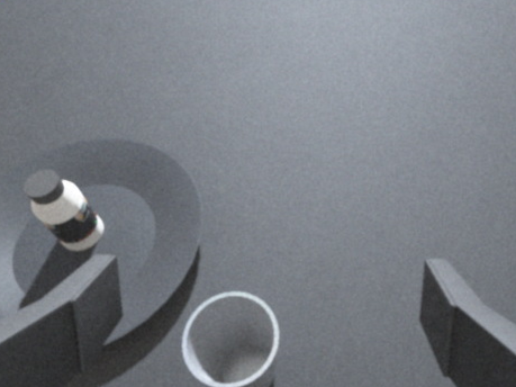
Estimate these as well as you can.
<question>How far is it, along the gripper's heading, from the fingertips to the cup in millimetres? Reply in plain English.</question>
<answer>Estimated 220 mm.</answer>
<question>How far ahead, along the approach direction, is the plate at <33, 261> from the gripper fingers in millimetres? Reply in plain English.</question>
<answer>Something like 297 mm.</answer>
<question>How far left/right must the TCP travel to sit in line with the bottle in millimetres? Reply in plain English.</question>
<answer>About 210 mm left.</answer>
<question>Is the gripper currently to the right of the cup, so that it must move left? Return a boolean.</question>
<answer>True</answer>
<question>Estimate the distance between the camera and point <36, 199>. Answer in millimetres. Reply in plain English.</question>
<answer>Point <36, 199> sits about 415 mm away.</answer>
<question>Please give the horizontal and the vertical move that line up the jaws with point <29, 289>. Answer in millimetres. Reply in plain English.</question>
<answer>Correction is 256 mm left and 147 mm down.</answer>
